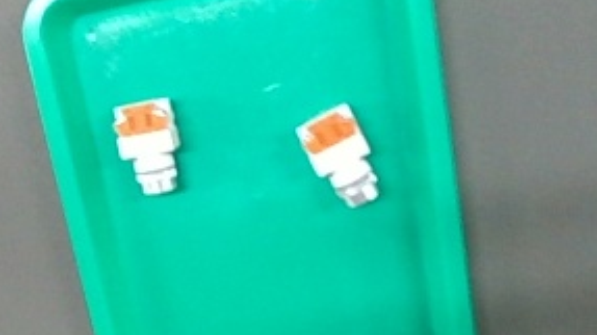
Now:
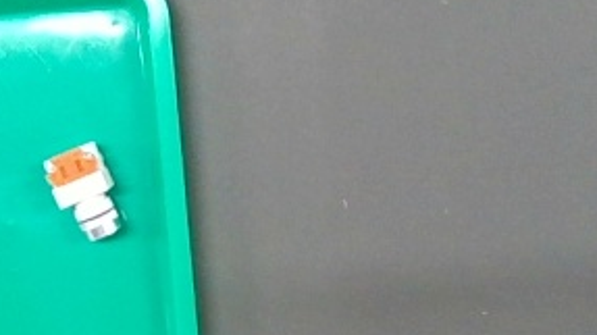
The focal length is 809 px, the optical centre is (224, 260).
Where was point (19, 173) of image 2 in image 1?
[268, 144]
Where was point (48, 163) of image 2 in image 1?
[302, 130]
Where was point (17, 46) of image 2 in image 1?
[258, 12]
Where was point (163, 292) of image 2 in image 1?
[424, 253]
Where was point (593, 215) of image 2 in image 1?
out of view
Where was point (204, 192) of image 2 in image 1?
[464, 144]
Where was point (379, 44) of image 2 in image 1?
out of view
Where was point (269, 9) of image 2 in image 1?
out of view
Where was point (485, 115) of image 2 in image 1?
out of view
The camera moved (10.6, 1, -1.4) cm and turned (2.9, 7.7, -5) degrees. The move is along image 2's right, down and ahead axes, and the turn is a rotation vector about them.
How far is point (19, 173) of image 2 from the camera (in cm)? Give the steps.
In image 1: (268, 144)
Lens distortion: small
Corrected for the turn = (268, 144) rotated by (-2.9, -7.7, 5) degrees = (167, 185)
Disparity in x = 167 - 19 = 148 px
Pixels from centre = 167 - 224 = -57 px
Depth = (focal length * move right - pixels from centre * move ahead) / disparity = (809 * 10.6 - (-57) * (-1.4)) / 148 = (8575.4 - 79.8) / 148 = 8495.6 / 148 = 57.4 cm
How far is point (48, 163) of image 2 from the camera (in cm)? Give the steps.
In image 1: (302, 130)
Lens distortion: small
Corrected for the turn = (302, 130) rotated by (-2.9, -7.7, 5) degrees = (202, 175)
Disparity in x = 202 - 48 = 154 px
Pixels from centre = 202 - 224 = -22 px
Depth = (focal length * move right - pixels from centre * move ahead) / disparity = (809 * 10.6 - (-22) * (-1.4)) / 154 = (8575.4 - 30.8) / 154 = 8544.6 / 154 = 55.5 cm
